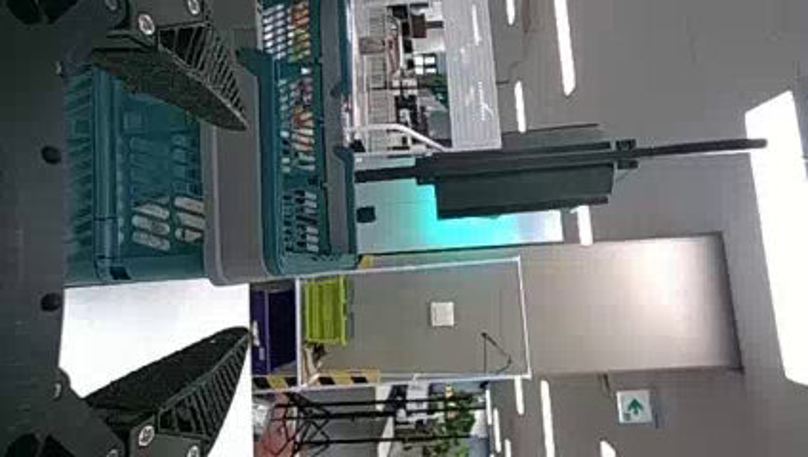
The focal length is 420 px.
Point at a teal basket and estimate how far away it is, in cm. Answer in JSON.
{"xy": [136, 202], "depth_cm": 33.9}
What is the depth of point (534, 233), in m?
2.33
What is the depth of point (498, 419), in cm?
535.8
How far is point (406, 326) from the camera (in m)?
2.30
